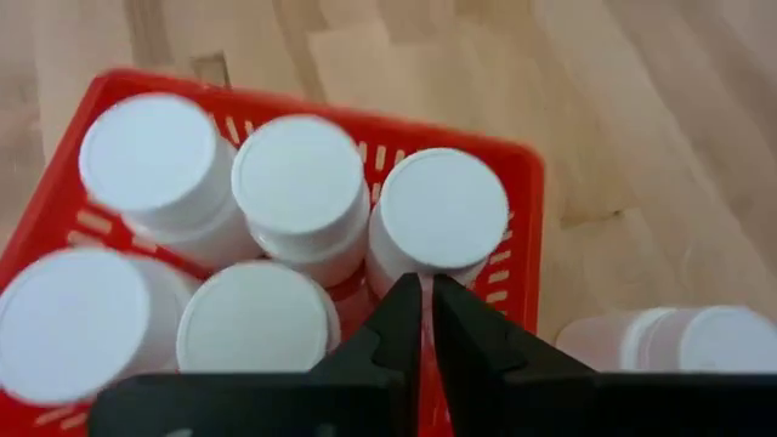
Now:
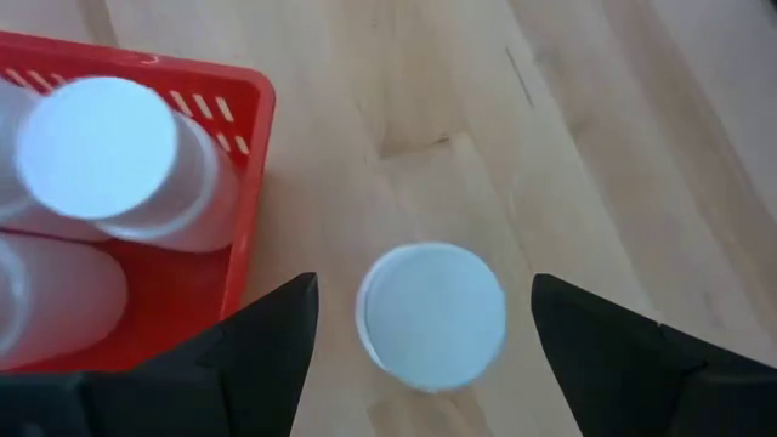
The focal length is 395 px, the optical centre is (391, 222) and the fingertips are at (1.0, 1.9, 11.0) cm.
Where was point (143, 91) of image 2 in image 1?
[477, 164]
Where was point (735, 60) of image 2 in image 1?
out of view
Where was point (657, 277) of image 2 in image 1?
out of view
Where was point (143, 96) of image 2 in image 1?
[478, 168]
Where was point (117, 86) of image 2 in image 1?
[458, 160]
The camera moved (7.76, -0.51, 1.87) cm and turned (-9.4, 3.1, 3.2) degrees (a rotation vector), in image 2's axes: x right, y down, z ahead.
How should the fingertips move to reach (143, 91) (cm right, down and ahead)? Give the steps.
In image 1: (477, 164)
Lens distortion: small
Corrected for the turn = (477, 164) rotated by (9.4, -3.1, -3.2) degrees = (452, 92)
Disparity in x = 452 - 143 = 309 px
Pixels from centre = 452 - 391 = 61 px
Depth = (focal length * move right - pixels from centre * move ahead) / disparity = (395 * 7.76 - 61 * 1.87) / 309 = (3065.2 - 114.07) / 309 = 2951.13 / 309 = 9.6 cm
Right of the camera = (x - centre x) * depth / focal length = (143 - 391) * 9.6 / 395 = -6.0 cm
Down from the camera = (y - centre y) * depth / focal length = (91 - 222) * 9.6 / 395 = -3.2 cm
Offset = (right, down, depth) - fingertips = (-6.0, -3.2, 9.6) - (1.0, 1.9, 11.0) = (-7.0, -5.1, -1.4) cm
If I closed now, would that point be between the fingertips? no
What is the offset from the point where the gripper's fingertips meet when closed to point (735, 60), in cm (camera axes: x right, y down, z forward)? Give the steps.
In image 1: out of view, so can't triangulate
Depth by eye ~ 20.1 cm
Right of the camera ~ 17.7 cm
Down from the camera ~ -8.4 cm
Offset = (right, down, depth) - fingertips = (17.7, -8.4, 20.1) - (1.0, 1.9, 11.0) = (16.7, -10.3, 9.1) cm
If I closed now, would that point be between the fingertips? no
